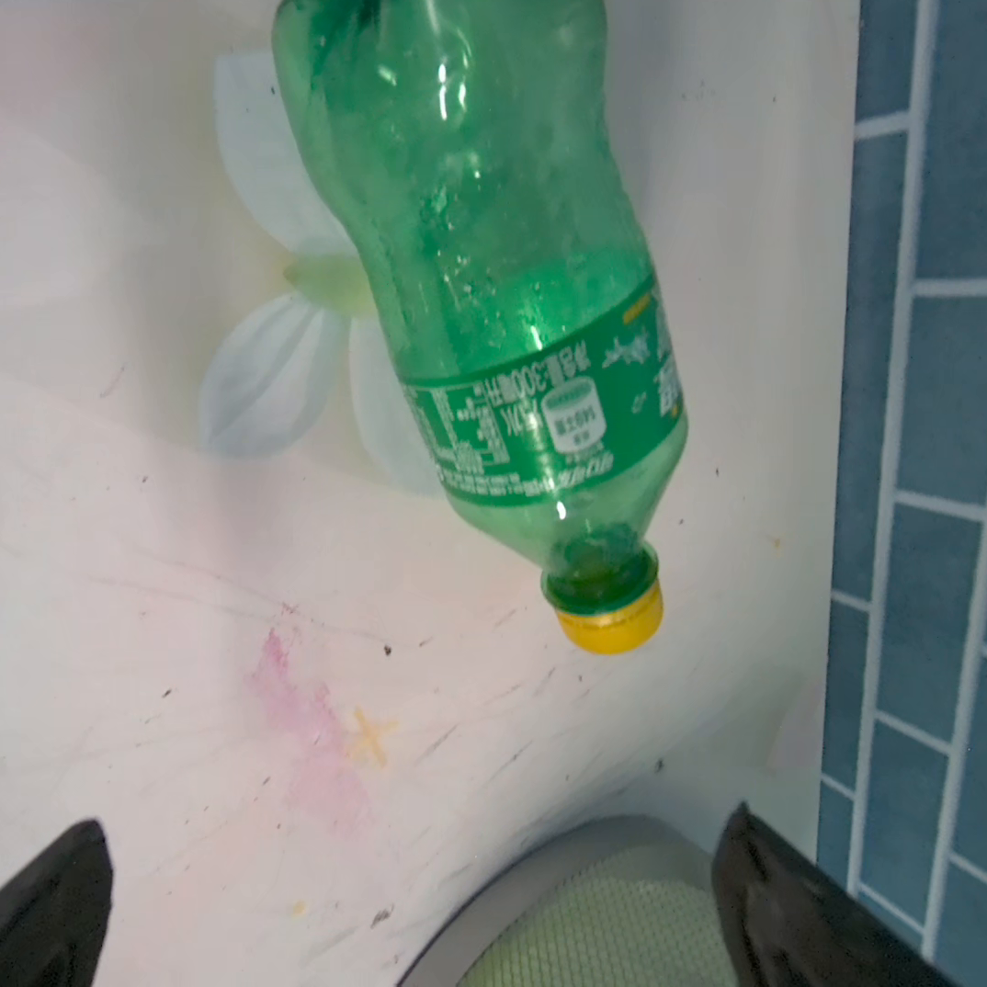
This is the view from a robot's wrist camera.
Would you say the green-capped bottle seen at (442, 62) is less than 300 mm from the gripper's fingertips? yes
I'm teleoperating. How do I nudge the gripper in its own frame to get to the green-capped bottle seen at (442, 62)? 7 mm to the right; 101 mm up; 64 mm forward
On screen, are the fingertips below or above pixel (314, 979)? above
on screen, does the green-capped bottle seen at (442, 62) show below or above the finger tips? above
